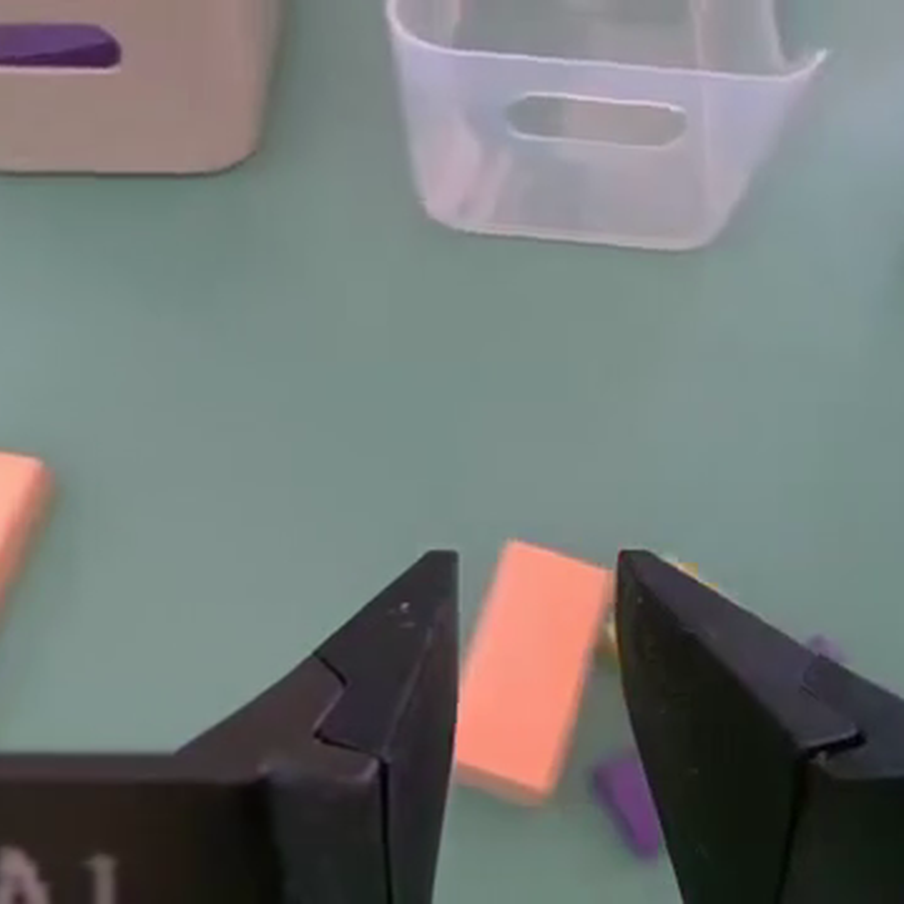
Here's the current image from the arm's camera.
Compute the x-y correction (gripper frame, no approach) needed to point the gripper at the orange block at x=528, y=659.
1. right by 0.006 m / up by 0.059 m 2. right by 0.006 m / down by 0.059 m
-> 2.
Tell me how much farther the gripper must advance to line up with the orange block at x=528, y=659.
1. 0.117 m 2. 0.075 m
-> 2.
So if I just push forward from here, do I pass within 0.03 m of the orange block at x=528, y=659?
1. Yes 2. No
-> 2.
